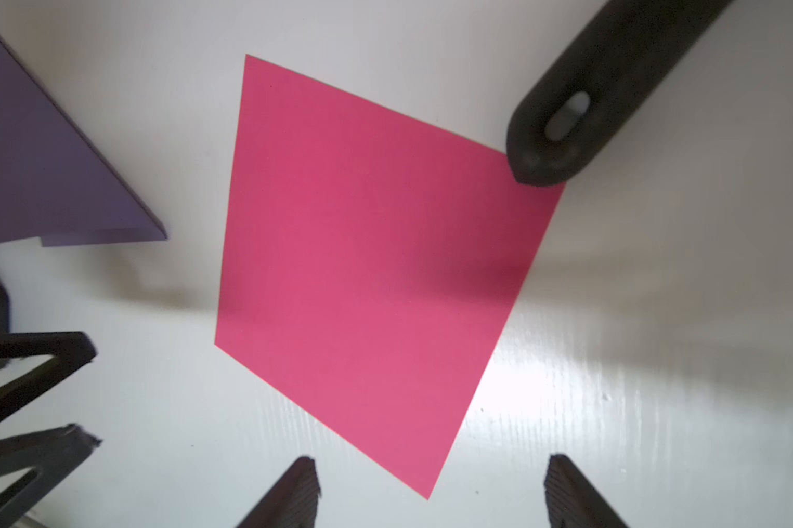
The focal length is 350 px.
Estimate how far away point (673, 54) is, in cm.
8.4
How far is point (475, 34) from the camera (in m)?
0.111
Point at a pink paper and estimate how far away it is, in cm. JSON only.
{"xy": [386, 228], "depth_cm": 13.9}
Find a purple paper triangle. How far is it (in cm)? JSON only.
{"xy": [39, 185], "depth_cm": 21.4}
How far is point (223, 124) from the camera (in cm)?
15.8
